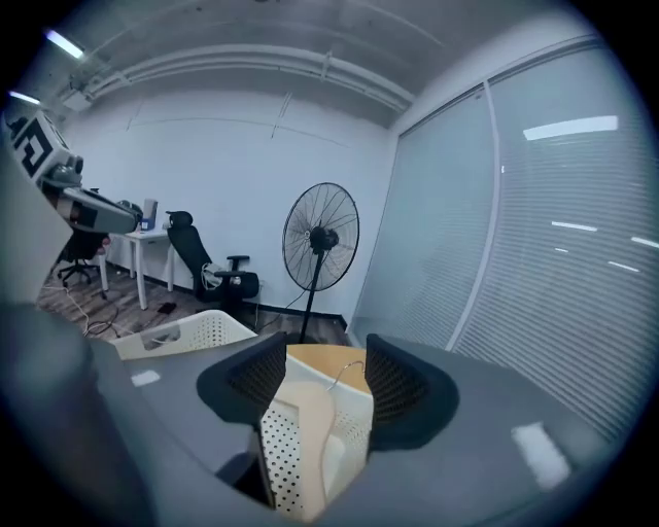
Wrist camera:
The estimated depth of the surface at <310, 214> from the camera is 1.08 m.
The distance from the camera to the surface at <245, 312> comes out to 1.53 m.
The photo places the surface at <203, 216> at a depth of 1.37 m.
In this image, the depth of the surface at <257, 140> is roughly 1.31 m.
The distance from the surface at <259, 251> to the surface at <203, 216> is 0.74 m.
